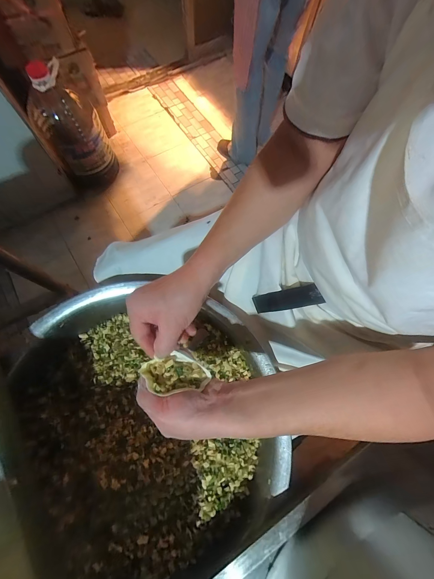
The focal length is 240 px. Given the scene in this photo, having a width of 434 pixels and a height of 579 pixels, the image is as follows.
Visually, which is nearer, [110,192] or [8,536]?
[8,536]

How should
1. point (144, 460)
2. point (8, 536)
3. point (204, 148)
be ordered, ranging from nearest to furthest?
1. point (8, 536)
2. point (144, 460)
3. point (204, 148)

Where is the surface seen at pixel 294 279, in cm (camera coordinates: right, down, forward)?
(13.0, -1.6, 40.2)

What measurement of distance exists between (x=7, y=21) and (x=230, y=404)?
4.388 feet

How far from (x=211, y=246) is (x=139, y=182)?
1202 millimetres

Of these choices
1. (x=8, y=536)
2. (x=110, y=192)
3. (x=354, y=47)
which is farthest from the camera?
(x=110, y=192)

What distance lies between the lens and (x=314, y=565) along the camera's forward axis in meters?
0.28

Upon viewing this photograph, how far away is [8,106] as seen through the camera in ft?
2.79

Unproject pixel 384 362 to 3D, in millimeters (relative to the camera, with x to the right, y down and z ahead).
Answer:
(185, 80, 267)

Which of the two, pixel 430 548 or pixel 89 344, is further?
pixel 89 344

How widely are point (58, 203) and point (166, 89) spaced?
0.94 meters

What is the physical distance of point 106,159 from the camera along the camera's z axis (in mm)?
1142

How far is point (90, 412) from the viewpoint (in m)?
0.44

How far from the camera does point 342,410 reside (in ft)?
0.81

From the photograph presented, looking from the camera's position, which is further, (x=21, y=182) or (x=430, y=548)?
(x=21, y=182)

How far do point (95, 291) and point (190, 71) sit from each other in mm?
1705

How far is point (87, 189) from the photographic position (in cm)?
119.0

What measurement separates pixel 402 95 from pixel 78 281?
1.20 m

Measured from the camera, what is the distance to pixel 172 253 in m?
0.49

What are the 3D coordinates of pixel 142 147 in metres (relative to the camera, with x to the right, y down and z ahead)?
(-0.412, -0.791, 1.342)

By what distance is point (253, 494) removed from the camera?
406mm

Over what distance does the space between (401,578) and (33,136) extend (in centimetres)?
142.7

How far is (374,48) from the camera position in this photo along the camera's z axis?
17.8cm
